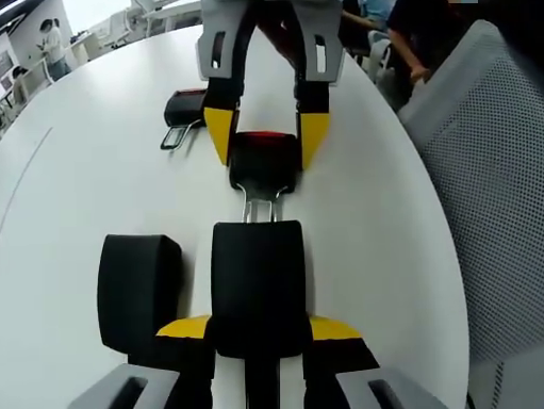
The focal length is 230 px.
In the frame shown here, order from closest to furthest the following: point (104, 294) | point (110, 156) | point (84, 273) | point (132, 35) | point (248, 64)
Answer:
point (104, 294), point (84, 273), point (110, 156), point (248, 64), point (132, 35)

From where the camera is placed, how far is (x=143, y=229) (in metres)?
0.153

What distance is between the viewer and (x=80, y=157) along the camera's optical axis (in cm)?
19.7

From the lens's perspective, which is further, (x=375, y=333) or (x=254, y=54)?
(x=254, y=54)

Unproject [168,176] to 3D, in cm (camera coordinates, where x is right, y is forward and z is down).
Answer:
(-8.8, 17.9, -2.5)

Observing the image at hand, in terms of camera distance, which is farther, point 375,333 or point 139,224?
point 139,224

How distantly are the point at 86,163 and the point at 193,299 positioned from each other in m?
0.204

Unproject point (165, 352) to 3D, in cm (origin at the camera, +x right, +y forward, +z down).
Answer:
(-3.8, 6.3, 5.4)

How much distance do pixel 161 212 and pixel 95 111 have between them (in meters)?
0.259

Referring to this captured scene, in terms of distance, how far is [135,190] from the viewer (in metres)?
0.172

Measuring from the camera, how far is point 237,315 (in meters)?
0.101

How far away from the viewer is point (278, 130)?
0.208 metres

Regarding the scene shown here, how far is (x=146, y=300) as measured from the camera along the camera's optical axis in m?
0.103

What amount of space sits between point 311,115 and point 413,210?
0.114m

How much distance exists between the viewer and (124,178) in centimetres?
17.8

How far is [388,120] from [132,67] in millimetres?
465

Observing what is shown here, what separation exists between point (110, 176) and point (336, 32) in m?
0.233

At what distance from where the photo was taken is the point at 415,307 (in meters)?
0.125

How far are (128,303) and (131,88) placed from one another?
33.0 cm

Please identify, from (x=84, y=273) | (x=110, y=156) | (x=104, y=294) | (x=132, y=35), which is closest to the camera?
(x=104, y=294)

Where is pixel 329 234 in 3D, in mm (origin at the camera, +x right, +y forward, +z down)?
(40, 154, 21)

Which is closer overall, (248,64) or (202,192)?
(202,192)

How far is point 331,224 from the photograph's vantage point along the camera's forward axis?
0.159 meters
